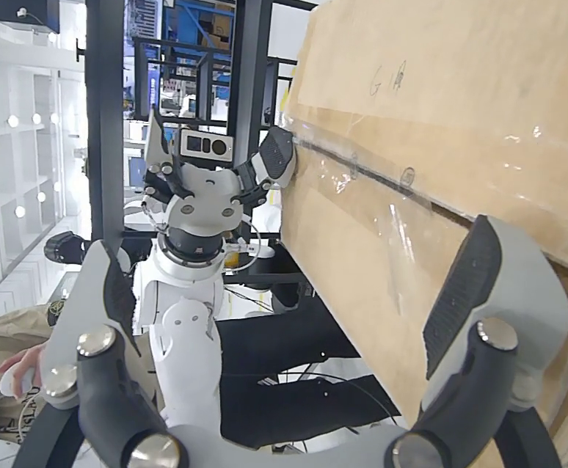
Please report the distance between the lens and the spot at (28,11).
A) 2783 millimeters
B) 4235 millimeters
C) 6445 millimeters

A

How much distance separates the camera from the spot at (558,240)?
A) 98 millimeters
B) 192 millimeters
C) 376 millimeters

A

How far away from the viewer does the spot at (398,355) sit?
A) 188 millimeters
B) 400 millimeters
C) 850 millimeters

A

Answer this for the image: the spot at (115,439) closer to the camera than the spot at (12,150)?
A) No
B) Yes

B

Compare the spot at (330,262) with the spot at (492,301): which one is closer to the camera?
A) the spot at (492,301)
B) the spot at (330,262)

A

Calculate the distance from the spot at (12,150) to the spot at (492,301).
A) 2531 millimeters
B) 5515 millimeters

B

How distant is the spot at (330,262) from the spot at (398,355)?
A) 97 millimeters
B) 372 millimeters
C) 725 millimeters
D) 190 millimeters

A

